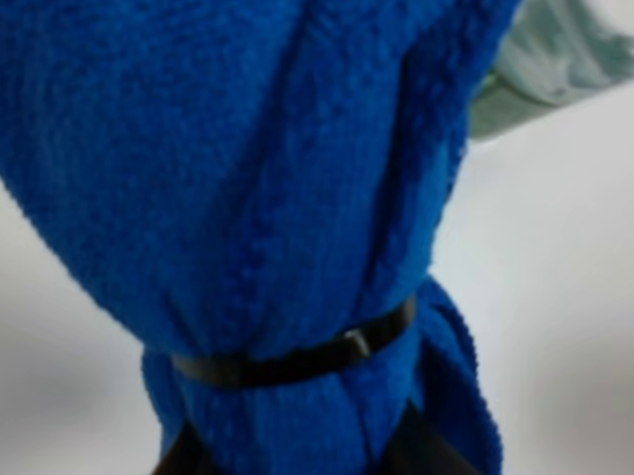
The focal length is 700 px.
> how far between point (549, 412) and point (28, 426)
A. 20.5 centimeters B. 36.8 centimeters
A. 20.5 centimeters
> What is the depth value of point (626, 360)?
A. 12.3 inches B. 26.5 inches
A. 12.3 inches
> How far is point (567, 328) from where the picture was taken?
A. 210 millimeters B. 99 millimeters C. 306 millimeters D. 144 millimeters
C. 306 millimeters
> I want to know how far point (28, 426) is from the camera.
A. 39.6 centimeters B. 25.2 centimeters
B. 25.2 centimeters
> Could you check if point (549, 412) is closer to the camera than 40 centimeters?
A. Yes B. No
A. Yes
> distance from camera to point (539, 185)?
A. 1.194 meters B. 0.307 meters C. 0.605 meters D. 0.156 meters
B. 0.307 meters
